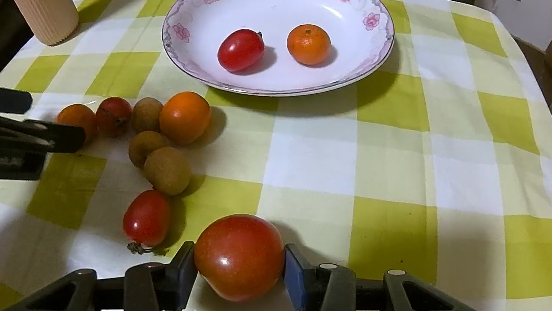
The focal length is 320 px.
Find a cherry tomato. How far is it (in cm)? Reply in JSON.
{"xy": [240, 49], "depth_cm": 20.7}
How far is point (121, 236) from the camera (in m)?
0.183
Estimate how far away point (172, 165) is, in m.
0.177
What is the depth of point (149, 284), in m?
0.085
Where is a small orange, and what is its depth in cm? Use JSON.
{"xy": [309, 44], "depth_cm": 20.5}
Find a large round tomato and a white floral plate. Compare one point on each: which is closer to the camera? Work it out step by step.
Large round tomato: at (240, 250), depth ≈ 12.0 cm
White floral plate: at (269, 0), depth ≈ 26.3 cm
Depths: 12.0 < 26.3
Closer: large round tomato
